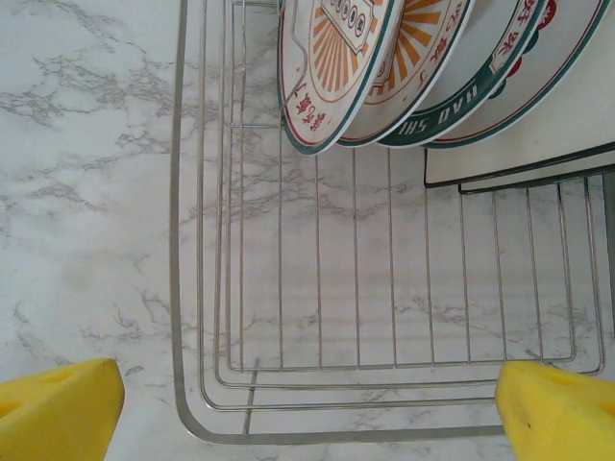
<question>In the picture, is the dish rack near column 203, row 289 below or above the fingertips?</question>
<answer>above</answer>
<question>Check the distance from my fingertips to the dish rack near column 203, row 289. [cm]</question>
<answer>24.0 cm</answer>
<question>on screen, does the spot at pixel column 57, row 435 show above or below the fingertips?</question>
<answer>below</answer>
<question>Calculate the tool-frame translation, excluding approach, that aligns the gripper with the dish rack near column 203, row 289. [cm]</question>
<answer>9.0 cm to the left, 10.3 cm down</answer>
